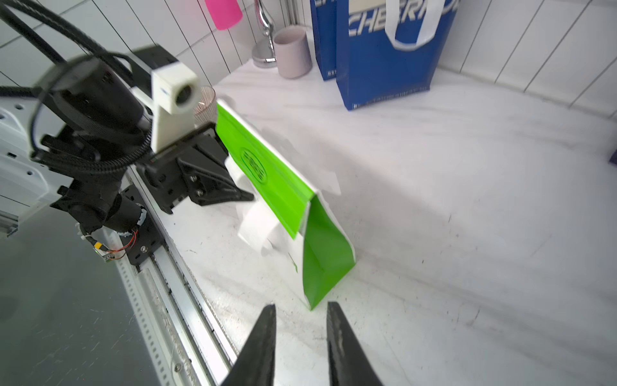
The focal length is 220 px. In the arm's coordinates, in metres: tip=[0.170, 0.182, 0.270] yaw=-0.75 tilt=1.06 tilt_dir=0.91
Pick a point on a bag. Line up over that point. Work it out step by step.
Bag: pixel (277, 187)
Where the gripper would land: (328, 338)
Offset right in the image ≈ -0.015 m
Offset up in the image ≈ 0.068 m
Image right, in the arm's axes = (cos(yaw), sin(yaw)) = (cos(-0.75), sin(-0.75)) = (0.732, -0.682)
Image up, in the arm's axes = (-sin(yaw), cos(yaw)) = (0.682, 0.732)
Move = offset right * image right + offset up * image up = -0.015 * (0.732, -0.682) + 0.068 * (0.682, 0.732) = (0.035, 0.060) m
Target = tip + move = (0.170, 0.182) + (0.035, 0.060) = (0.205, 0.242) m
Distance to move = sqrt(0.035^2 + 0.060^2) = 0.069 m
Lined up already (within 0.02 m)? 0.069 >= 0.02, so no
